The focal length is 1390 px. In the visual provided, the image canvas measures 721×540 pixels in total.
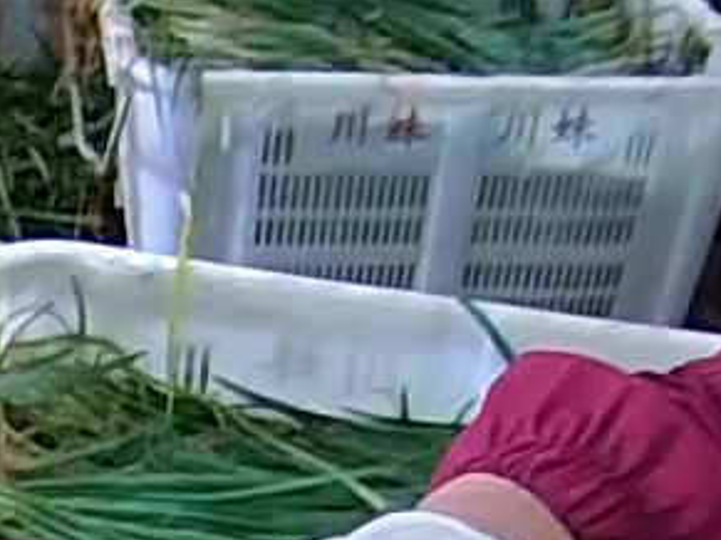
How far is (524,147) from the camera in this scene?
1290mm

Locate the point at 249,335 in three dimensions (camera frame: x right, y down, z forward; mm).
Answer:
(-75, 44, 931)

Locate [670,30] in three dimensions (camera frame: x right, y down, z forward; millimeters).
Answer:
(312, -242, 1459)

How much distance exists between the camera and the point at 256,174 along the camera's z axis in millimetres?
1276

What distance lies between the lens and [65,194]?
161.8 cm

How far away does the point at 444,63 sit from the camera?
1421 mm

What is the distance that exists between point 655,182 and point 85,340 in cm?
62.5

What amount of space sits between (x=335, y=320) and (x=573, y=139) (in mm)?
443

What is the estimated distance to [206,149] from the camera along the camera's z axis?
1.24 meters

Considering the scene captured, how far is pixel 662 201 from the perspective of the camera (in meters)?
1.36

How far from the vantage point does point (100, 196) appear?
1625mm

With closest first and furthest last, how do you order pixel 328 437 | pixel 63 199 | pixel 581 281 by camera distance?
pixel 328 437
pixel 581 281
pixel 63 199

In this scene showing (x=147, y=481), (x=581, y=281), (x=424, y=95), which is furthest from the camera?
(x=581, y=281)

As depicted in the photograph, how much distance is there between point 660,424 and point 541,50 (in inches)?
49.87

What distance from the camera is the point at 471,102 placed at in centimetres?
125.8

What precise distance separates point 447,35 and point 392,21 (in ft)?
0.21

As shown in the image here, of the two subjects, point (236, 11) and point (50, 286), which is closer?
point (50, 286)

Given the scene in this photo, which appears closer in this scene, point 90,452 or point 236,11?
point 90,452

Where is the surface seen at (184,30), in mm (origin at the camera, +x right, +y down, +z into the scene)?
(-166, -225, 1312)

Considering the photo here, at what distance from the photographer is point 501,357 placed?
36.84 inches

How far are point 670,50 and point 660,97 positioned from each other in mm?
203

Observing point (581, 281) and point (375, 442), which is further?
point (581, 281)

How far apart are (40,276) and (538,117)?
1.726ft
